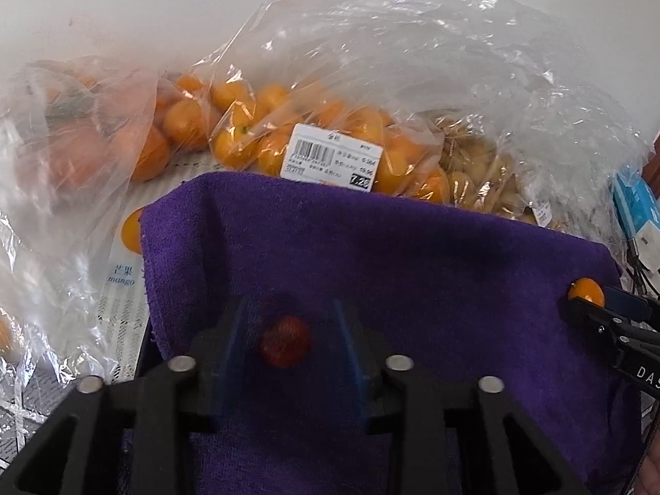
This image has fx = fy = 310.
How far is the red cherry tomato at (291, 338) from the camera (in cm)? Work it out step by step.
Physical size ≈ 2.4 cm
Endpoints: (265, 362), (307, 325)
Apparent size = √((307 - 265)² + (362 - 325)²) = 56 px
Distance from the camera = focal length · physical size / apparent size = 310 · 2.4 / 56 = 13.3 cm
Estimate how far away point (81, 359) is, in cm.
11.4
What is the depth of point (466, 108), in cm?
20.8
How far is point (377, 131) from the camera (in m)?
0.190
